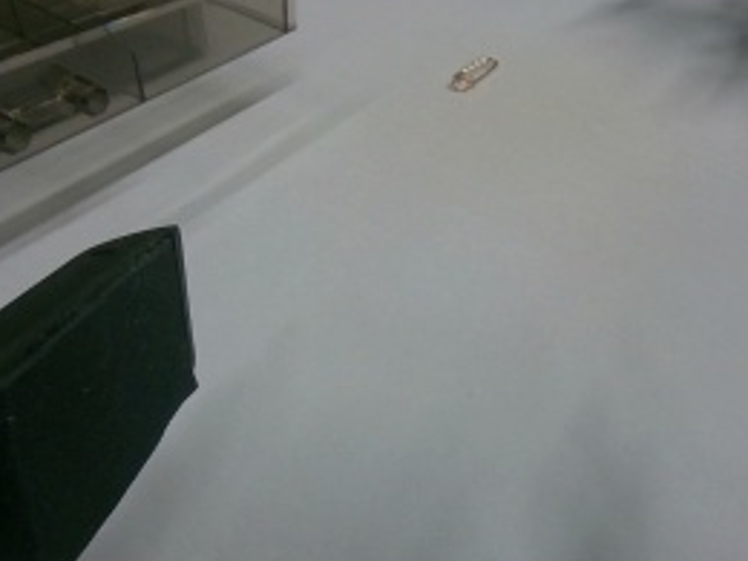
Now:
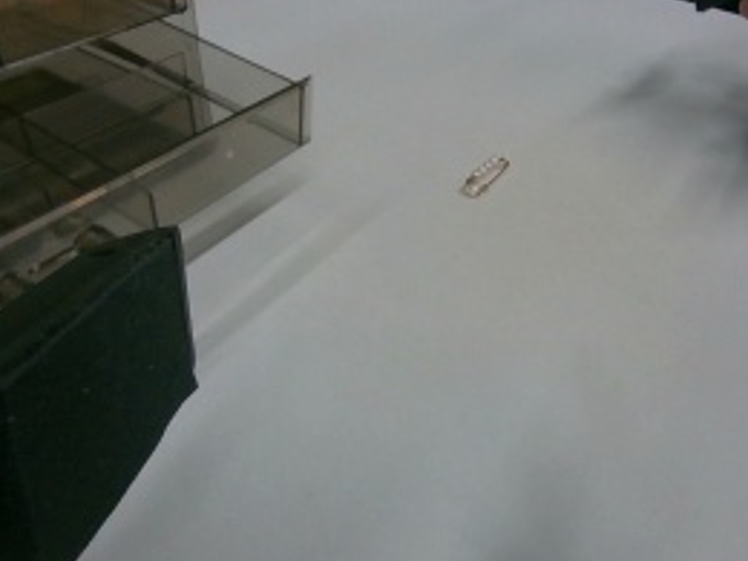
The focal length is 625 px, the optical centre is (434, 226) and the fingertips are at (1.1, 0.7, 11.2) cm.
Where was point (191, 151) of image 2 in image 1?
[171, 16]
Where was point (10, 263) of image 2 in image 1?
out of view
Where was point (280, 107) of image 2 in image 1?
out of view
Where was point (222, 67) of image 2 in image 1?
out of view
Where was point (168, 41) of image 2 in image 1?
out of view
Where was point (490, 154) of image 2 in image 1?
[479, 54]
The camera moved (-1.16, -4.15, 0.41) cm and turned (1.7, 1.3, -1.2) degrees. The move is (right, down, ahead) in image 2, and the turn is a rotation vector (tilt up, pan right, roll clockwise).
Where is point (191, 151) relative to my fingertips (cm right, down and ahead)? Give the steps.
Match in image 1: (171, 16)
Lens distortion: small
Corrected for the turn = (171, 16) rotated by (-1.7, -1.3, 1.2) degrees = (161, 29)
Parallax in y = 29 - 151 = -122 px
Pixels from centre = 29 - 226 = -197 px
Depth = (focal length * move down - pixels from centre * move ahead) / parallax = (625 * (-4.15) - (-197) * 0.41) / (-122) = (-2593.75 - (-80.77)) / (-122) = -2512.98 / (-122) = 20.6 cm
Right of the camera = (x - centre x) * depth / focal length = (191 - 434) * 20.6 / 625 = -8.0 cm
Down from the camera = (y - centre y) * depth / focal length = (151 - 226) * 20.6 / 625 = -2.5 cm
From the fingertips = (right, down, depth) - fingertips = (-8.0, -2.5, 20.6) - (1.1, 0.7, 11.2) = (-9.1, -3.2, 9.4) cm
Between the fingers? no
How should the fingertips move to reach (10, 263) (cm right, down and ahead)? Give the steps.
Match in image 1: out of view, so can't triangulate
Depth by eye ~ 16.3 cm
Right of the camera = (x - centre x) * depth / focal length = (10 - 434) * 16.3 / 625 = -11.1 cm
Down from the camera = (y - centre y) * depth / focal length = (263 - 226) * 16.3 / 625 = 1.0 cm
From the fingertips = (right, down, depth) - fingertips = (-11.1, 1.0, 16.3) - (1.1, 0.7, 11.2) = (-12.2, 0.3, 5.1) cm
Between the fingers? no
